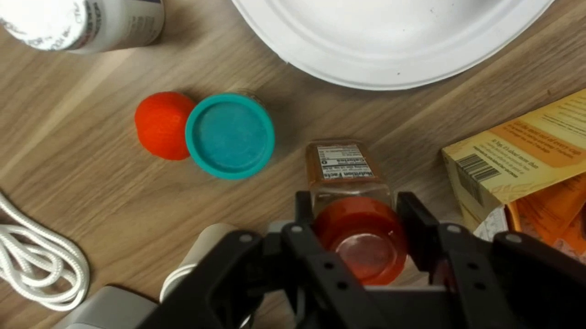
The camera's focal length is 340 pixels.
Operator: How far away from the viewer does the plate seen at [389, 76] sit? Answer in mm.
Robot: 210 millimeters
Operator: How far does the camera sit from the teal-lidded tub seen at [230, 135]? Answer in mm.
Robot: 193 millimeters
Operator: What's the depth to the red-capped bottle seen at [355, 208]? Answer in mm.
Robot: 144 millimeters
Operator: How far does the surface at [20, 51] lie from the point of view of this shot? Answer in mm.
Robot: 224 millimeters
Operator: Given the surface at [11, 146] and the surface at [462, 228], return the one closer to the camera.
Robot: the surface at [462, 228]
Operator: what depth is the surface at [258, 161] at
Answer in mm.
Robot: 196 millimeters
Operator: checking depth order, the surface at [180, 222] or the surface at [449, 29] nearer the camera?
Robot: the surface at [449, 29]
